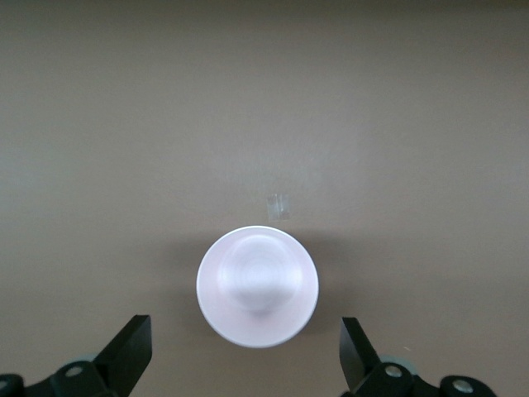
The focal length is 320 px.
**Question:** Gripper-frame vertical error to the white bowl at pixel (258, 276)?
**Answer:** 2.9 cm down

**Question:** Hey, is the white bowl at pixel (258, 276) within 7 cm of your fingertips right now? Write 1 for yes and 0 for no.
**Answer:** 0

